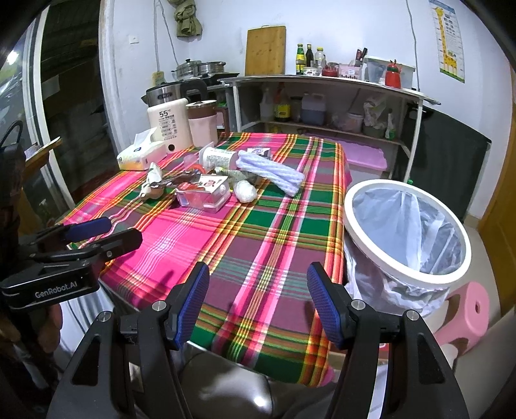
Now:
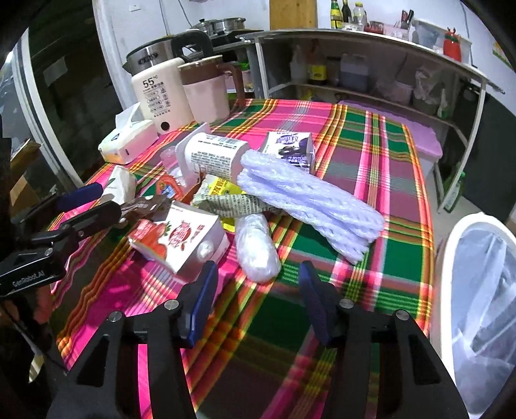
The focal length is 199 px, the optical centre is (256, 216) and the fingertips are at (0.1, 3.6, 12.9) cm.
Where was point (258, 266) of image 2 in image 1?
[247, 194]
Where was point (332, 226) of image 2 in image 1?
[279, 179]
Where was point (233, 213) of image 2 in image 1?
[232, 179]
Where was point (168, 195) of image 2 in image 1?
[197, 172]
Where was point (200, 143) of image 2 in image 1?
[212, 151]
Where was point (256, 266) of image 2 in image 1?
[246, 194]
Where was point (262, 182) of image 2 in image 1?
[247, 162]
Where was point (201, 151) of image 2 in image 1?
[213, 155]
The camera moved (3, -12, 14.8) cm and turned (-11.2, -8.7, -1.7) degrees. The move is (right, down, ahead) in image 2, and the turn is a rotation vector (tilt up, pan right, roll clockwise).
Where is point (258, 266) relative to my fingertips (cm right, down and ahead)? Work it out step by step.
In image 1: (247, 194)
Lens distortion: small
Without the rotation = (247, 194) rotated by (11.2, 8.7, 1.7) degrees = (279, 153)
Disparity in y = 153 - 266 = -113 px
Pixels from centre = 153 - 216 = -63 px
Depth = (focal length * move down - pixels from centre * move ahead) / disparity = (199 * (-12) - (-63) * 14.8) / (-113) = (-2388 - (-932.4)) / (-113) = -1455.6 / (-113) = 12.9 cm
Right of the camera = (x - centre x) * depth / focal length = (258 - 256) * 12.9 / 199 = 0.1 cm
Down from the camera = (y - centre y) * depth / focal length = (266 - 216) * 12.9 / 199 = 3.2 cm
From the fingertips = (right, down, depth) - fingertips = (0.1, 3.2, 12.9) - (0.1, 3.6, 12.9) = (0.0, -0.4, 0.0) cm
Would the fingertips close on that exact spot? yes
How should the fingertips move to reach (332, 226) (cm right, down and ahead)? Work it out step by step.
In image 1: (279, 179)
Lens distortion: small
Without the rotation = (279, 179) rotated by (11.2, 8.7, 1.7) degrees = (315, 136)
Disparity in y = 136 - 226 = -90 px
Pixels from centre = 136 - 216 = -80 px
Depth = (focal length * move down - pixels from centre * move ahead) / disparity = (199 * (-12) - (-80) * 14.8) / (-90) = (-2388 - (-1184)) / (-90) = -1204 / (-90) = 13.4 cm
Right of the camera ≈ 5.4 cm
Down from the camera ≈ 0.7 cm
From the fingertips = (right, down, depth) - fingertips = (5.4, 0.7, 13.4) - (0.1, 3.6, 12.9) = (5.3, -2.9, 0.5) cm
Would the fingertips close on that exact spot? no
